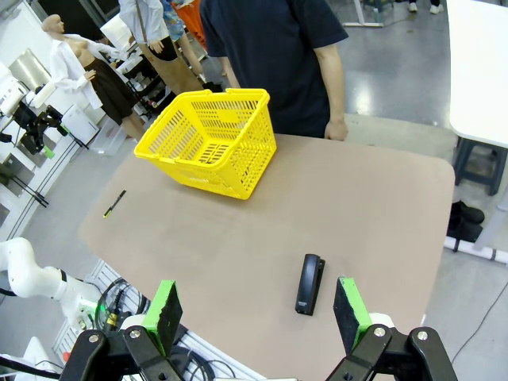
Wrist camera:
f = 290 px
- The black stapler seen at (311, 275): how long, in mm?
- 116 mm
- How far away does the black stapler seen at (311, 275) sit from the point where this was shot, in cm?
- 52.8 cm
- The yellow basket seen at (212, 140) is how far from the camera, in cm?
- 94.5 cm
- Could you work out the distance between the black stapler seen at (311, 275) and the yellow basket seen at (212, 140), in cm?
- 59.3 cm
